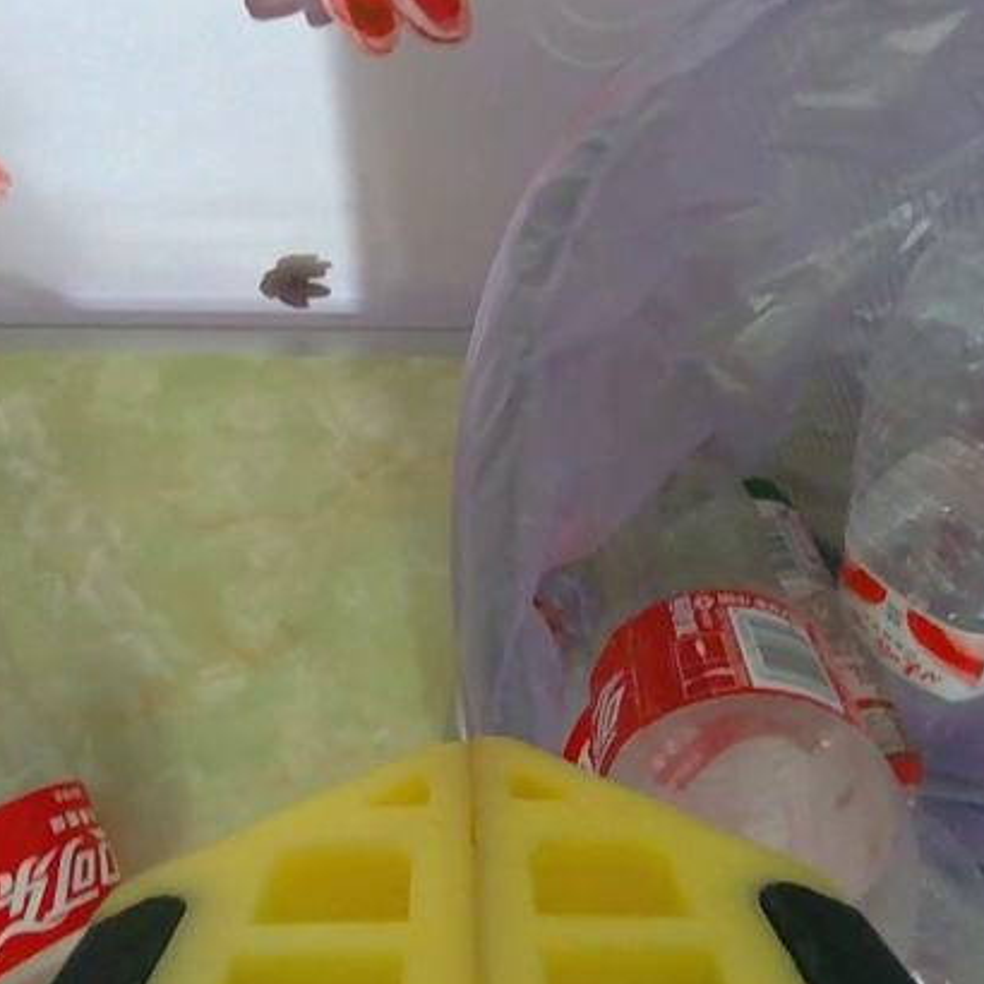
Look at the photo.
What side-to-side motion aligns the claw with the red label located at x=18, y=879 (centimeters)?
left 13.4
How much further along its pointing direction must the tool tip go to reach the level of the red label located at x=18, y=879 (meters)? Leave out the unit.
0.128
